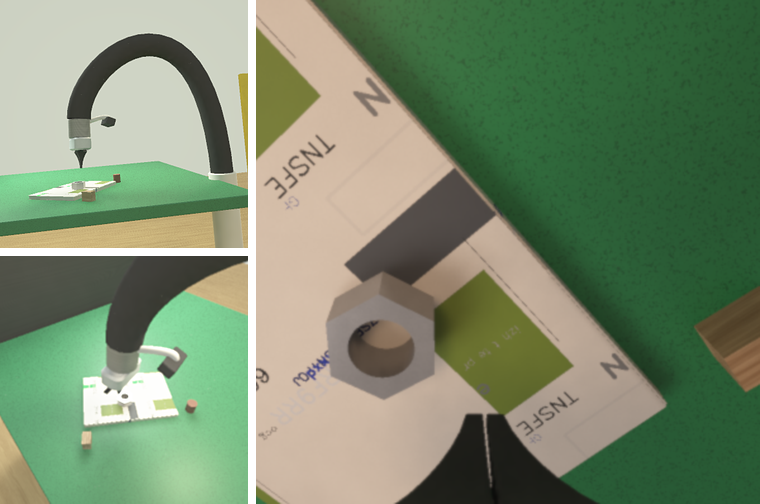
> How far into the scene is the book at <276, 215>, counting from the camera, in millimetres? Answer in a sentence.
It's about 190 millimeters away.
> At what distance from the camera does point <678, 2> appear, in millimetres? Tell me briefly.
Depth: 195 millimeters.
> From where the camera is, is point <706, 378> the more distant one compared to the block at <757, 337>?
Yep
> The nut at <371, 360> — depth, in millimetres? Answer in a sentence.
The depth is 205 millimeters.
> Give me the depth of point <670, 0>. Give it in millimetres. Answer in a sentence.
Its depth is about 194 millimeters.
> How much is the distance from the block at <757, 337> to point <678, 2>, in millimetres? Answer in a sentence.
They're about 127 millimeters apart.
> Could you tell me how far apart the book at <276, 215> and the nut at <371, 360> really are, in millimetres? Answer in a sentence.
The distance is about 65 millimeters.
